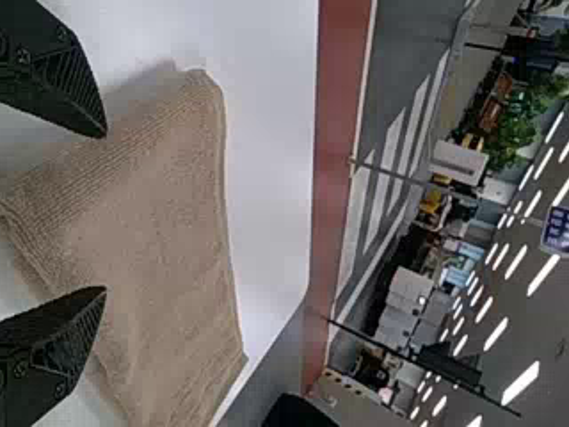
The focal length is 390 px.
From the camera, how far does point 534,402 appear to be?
5.315 m

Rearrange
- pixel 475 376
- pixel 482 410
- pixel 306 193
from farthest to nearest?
pixel 482 410 → pixel 475 376 → pixel 306 193

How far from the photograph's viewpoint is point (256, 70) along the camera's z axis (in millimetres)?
370

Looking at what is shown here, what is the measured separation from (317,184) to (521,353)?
528.9 centimetres

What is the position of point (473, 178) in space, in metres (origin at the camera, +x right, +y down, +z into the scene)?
(3.419, -0.633, 7.309)

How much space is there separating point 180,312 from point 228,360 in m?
0.173

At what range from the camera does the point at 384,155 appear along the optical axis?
481.3cm

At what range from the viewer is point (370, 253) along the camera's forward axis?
6439mm

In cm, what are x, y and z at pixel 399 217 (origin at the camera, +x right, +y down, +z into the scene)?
(217.3, 8.3, 760.3)

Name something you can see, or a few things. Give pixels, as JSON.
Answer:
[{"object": "towel", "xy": [157, 223]}]

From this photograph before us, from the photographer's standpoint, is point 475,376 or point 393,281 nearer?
point 475,376

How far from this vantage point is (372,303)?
29.192 feet

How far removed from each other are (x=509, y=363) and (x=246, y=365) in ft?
24.088

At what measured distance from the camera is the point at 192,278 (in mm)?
393

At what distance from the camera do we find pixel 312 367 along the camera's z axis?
581.7 centimetres

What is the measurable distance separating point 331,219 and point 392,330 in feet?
19.399

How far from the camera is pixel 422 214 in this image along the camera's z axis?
8916mm

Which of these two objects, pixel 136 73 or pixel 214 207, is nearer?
pixel 136 73
